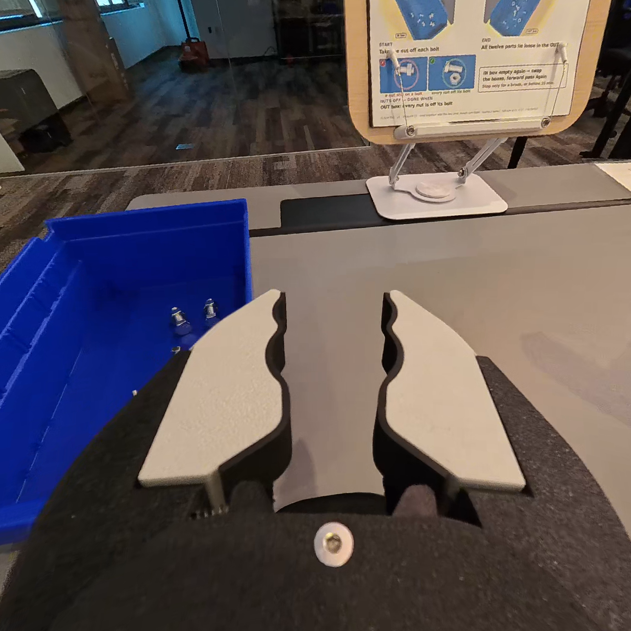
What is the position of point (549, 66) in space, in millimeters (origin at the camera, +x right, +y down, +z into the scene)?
(311, -330, 412)

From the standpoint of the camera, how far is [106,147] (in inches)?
122.35

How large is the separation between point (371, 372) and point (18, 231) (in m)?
2.60

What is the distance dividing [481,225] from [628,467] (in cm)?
37.5

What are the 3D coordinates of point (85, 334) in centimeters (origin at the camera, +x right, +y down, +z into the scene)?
(-25.4, 2.1, 38.5)

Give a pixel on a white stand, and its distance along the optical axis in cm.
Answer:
(436, 192), 56.8 cm

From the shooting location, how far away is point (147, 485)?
63 millimetres

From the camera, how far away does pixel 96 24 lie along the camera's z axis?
12.755 ft

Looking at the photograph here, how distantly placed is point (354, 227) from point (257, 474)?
0.49 m

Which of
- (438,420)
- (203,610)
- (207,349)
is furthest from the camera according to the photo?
(207,349)

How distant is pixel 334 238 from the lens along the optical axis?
1.661ft

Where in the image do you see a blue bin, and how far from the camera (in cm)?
(73, 345), 36.5 cm

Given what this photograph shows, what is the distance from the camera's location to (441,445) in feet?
0.22

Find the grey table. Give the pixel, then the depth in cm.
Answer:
[539, 325], 35.9 cm

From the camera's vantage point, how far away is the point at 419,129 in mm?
416

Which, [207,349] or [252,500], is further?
[207,349]

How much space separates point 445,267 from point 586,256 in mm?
205

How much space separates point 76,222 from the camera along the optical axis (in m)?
0.38

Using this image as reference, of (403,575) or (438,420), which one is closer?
(403,575)

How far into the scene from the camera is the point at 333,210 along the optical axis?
0.57m
